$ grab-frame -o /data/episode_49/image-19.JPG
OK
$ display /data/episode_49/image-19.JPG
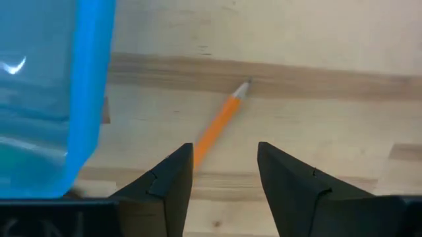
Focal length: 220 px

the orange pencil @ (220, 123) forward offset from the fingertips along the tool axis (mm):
29
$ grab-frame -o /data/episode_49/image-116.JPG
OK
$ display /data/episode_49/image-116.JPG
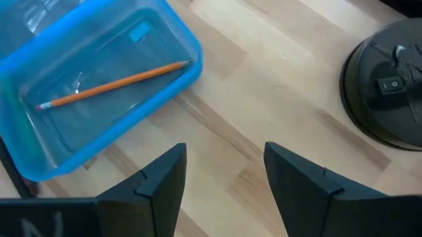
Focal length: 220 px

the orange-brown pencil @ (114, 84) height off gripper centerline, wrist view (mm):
up by 6
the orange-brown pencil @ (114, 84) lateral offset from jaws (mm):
left by 122
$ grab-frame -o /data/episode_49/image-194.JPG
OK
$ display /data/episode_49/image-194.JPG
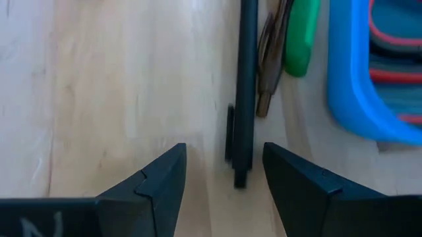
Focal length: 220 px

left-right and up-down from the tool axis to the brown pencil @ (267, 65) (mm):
right by 19, up by 42
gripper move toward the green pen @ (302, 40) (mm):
right by 34, up by 55, forward by 13
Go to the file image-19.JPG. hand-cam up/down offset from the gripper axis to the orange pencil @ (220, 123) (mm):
up by 6
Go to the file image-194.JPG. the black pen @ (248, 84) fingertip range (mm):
36
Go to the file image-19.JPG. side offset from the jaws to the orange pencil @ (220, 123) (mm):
left by 5
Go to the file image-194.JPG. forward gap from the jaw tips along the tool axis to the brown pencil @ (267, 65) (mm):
16
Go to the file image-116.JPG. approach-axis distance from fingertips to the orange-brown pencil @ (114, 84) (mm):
149
